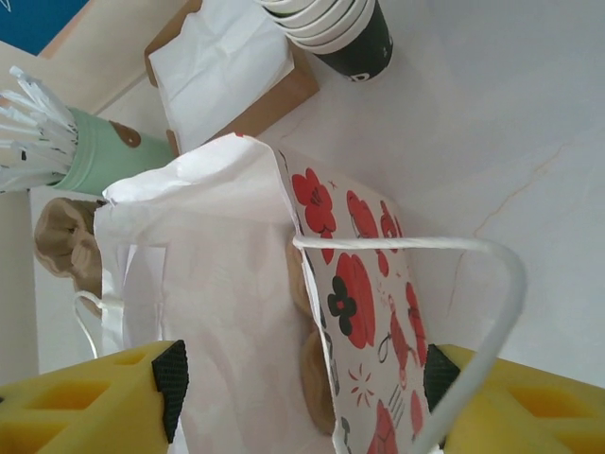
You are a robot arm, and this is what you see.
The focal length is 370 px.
### Looking at this photo, is the spot at pixel (191, 225) or the spot at pixel (231, 111) farther from where the picture was taken?
the spot at pixel (231, 111)

### Roughly how far is the spot at pixel (231, 111) from the spot at pixel (311, 344) in the actual scene?
0.300 m

### Ranking the spot at pixel (270, 111) and the spot at pixel (311, 344) by distance from the camera, which comes out farther?
the spot at pixel (270, 111)

### The spot at pixel (156, 387) is less than 0.03 m from camera, true?
no

### How far off is the spot at pixel (467, 342) from whoever took this picture?
0.348 m

### From where this photo was taken, how far away is the spot at pixel (600, 312)?
0.300 m

### Taking depth into account, what's the distance between the spot at pixel (270, 111) and the spot at pixel (156, 387)?
0.425 m

